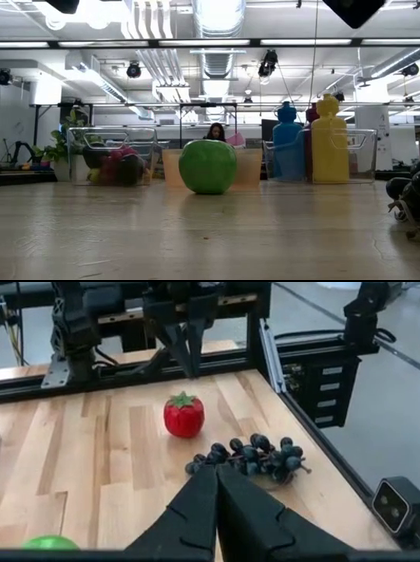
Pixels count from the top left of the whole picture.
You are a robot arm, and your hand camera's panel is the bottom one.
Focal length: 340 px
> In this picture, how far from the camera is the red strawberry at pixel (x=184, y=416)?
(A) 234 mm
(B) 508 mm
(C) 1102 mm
(B) 508 mm
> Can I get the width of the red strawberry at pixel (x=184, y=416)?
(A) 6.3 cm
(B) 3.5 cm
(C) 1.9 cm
(A) 6.3 cm
